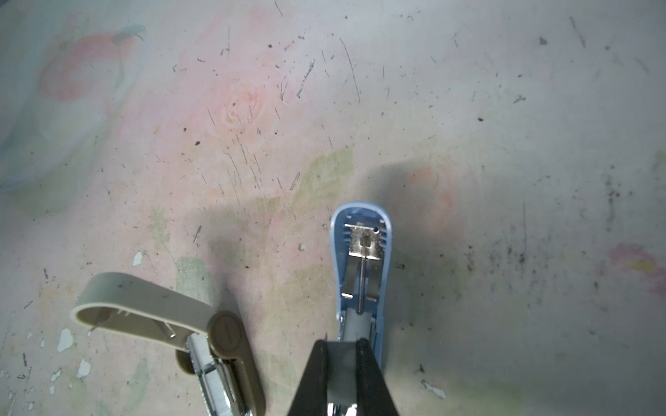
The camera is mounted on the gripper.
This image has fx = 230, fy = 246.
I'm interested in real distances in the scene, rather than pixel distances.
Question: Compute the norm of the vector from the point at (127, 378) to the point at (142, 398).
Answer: 2.0 centimetres

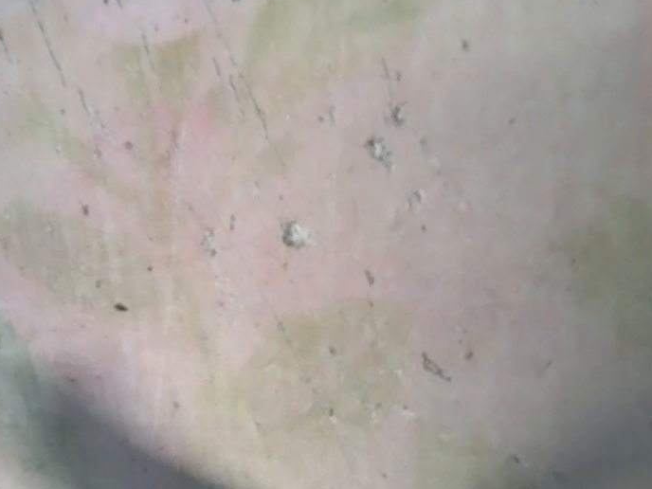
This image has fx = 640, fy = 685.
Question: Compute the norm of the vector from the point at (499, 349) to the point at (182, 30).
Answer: 7.5 centimetres

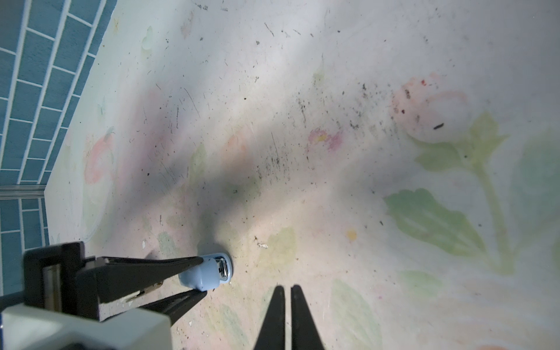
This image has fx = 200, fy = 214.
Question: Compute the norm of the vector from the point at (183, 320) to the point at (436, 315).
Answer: 26.5 centimetres

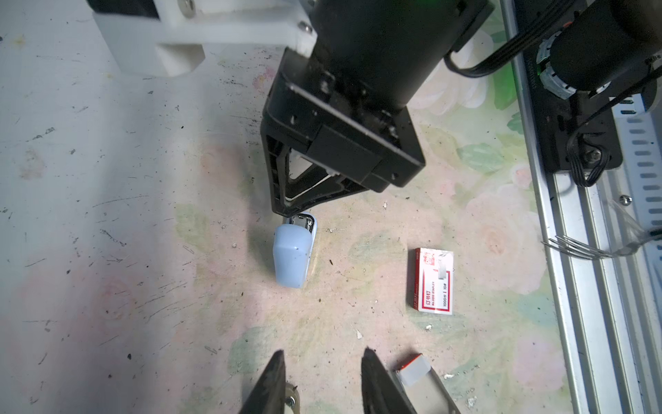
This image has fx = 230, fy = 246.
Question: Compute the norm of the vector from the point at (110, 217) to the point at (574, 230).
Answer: 44.2 centimetres

